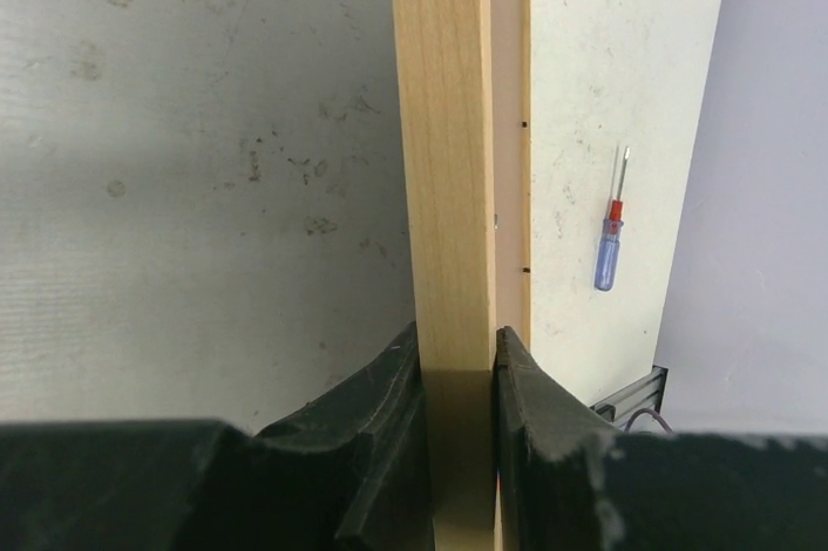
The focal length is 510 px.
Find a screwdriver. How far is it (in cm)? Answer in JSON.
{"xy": [613, 222], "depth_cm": 56.8}
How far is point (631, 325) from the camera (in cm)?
71.0
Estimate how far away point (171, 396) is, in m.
0.246
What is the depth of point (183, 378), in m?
0.248
